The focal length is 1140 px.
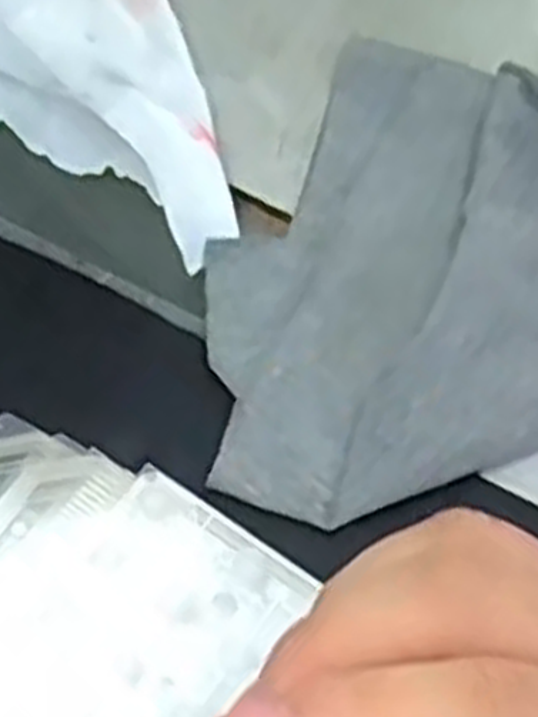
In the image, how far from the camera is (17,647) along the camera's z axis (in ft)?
0.854

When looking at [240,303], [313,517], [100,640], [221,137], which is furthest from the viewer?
[221,137]

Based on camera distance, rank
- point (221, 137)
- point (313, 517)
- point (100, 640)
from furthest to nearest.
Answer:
1. point (221, 137)
2. point (313, 517)
3. point (100, 640)

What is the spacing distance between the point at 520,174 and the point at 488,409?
0.088 meters

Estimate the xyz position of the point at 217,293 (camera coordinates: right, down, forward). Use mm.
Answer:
(-15, -19, 337)

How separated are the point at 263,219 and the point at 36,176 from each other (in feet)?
0.236

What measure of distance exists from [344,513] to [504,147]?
0.441 ft

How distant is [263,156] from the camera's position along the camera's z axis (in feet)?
1.224

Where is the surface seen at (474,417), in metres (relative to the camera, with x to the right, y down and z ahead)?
(0.055, 0.016, 0.311)

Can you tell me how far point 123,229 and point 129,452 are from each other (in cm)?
7.5

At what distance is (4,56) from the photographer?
36.5 cm

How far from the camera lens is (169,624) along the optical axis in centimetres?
26.4

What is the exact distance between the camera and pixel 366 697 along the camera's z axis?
0.174 metres

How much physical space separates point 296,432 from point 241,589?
0.058 meters

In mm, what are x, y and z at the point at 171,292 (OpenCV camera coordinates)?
(-29, -19, 340)

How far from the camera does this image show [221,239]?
34.3 centimetres

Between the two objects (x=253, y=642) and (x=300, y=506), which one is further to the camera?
(x=300, y=506)

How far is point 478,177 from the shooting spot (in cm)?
36.3

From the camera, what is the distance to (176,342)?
332 mm

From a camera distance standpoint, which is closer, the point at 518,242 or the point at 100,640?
the point at 100,640

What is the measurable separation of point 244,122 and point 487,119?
76mm

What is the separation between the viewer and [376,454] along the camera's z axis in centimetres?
30.2
